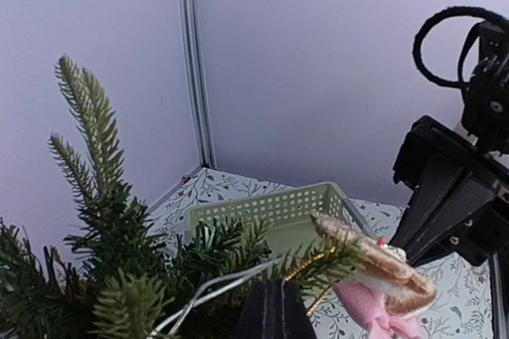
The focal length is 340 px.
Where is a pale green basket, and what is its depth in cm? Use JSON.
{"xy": [287, 209], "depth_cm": 65.6}
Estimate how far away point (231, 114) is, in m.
0.864
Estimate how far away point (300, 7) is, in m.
0.686
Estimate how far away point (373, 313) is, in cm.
13.9
